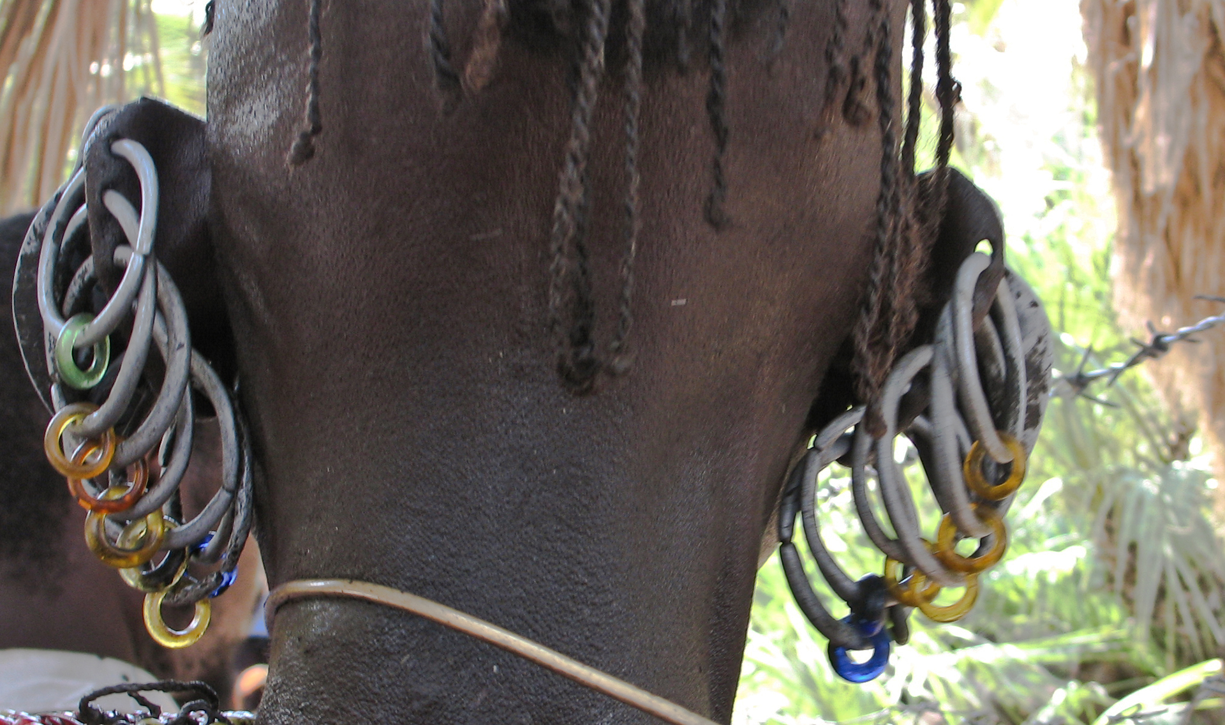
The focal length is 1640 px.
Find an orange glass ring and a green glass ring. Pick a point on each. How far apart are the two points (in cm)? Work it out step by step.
Orange glass ring: at (92, 454), depth ≈ 34.6 cm
Green glass ring: at (70, 362), depth ≈ 34.3 cm
Difference across the image ≈ 2.0 cm
Depth difference = 34.6 − 34.3 = 0.3 cm
Total distance = √(difference across the image² + depth difference²) = √(2.0² + 0.3²) = 2.0 cm
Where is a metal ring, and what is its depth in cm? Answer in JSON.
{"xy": [894, 473], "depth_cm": 36.3}
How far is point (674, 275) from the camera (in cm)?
31.8
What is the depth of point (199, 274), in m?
0.36
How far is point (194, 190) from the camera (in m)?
0.36
